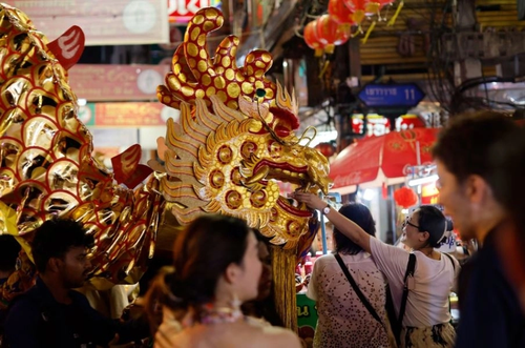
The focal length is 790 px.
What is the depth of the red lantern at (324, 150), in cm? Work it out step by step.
Endpoints: (319, 143), (333, 155)
True span ≈ 35.6 cm
Span in the image = √((333 - 319)² + (155 - 143)²) = 18 px
Depth = focal length · true span / span in the image = 790 · 35.6 / 18 = 1562.4 cm
